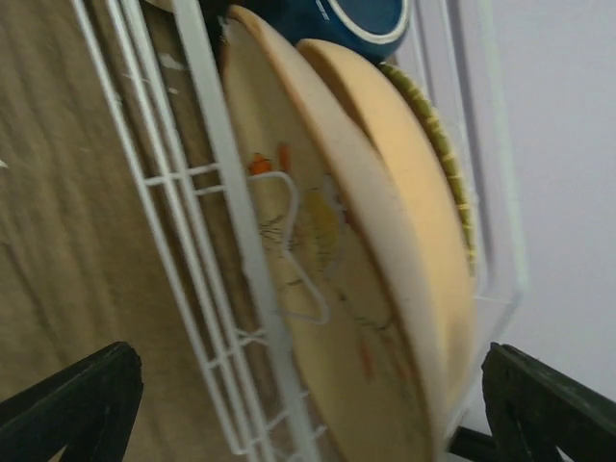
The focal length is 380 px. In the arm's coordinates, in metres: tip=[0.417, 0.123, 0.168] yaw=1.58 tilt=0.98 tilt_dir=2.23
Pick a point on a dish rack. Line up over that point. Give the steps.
Dish rack: pixel (246, 425)
Going straight down, the gripper lands at: (91, 315)
Gap right in the image ≈ 0.101 m
Gap up in the image ≈ -0.084 m
Image right, in the arm's axes = (cos(yaw), sin(yaw)) = (cos(1.58), sin(1.58)) = (-0.009, 1.000)
Image up, in the arm's axes = (-sin(yaw), cos(yaw)) = (-1.000, -0.009)
Move = gap right × image right + gap up × image up = 0.101 × (-0.009, 1.000) + (-0.084) × (-1.000, -0.009) = (0.083, 0.102) m
New position = tip + move = (0.417, 0.123) + (0.083, 0.102) = (0.500, 0.225) m
Length of the move = √(0.083² + 0.102²) = 0.132 m
Lined up before the move (within 0.02 m)? 0.132 ≥ 0.02, so no
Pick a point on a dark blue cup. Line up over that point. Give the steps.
Dark blue cup: pixel (371, 28)
Going straight down, the gripper lands at: (91, 315)
Gap right in the image ≈ 0.088 m
Gap up in the image ≈ 0.151 m
Image right, in the arm's axes = (cos(yaw), sin(yaw)) = (cos(1.58), sin(1.58)) = (-0.009, 1.000)
Image up, in the arm's axes = (-sin(yaw), cos(yaw)) = (-1.000, -0.009)
Move = gap right × image right + gap up × image up = 0.088 × (-0.009, 1.000) + 0.151 × (-1.000, -0.009) = (-0.152, 0.087) m
New position = tip + move = (0.417, 0.123) + (-0.152, 0.087) = (0.265, 0.210) m
Length of the move = √((-0.152)² + 0.087²) = 0.175 m
Lined up before the move (within 0.02 m)? 0.175 ≥ 0.02, so no
